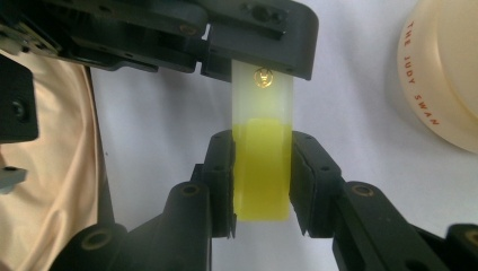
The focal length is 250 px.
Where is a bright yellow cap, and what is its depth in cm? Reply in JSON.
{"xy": [262, 164], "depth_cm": 8.7}
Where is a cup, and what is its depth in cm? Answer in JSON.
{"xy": [445, 72], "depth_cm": 10.1}
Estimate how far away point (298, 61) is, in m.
0.068
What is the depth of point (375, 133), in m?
0.143
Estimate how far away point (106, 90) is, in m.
0.168
